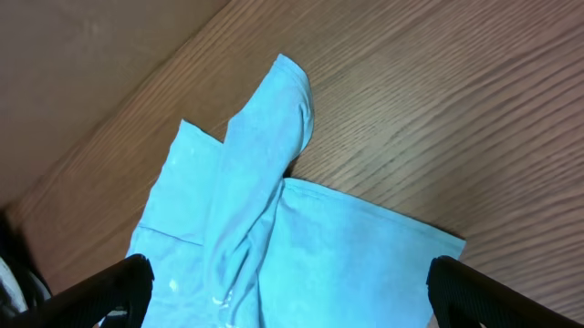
In the direction the gripper is pointing, how far off is the fabric near column 276, row 253?
[a] 12 centimetres
[b] 7 centimetres
[c] 35 centimetres
[d] 20 centimetres
-> d
Which way is the fabric near column 276, row 253 from the gripper, left or right?
[a] left
[b] right
-> a
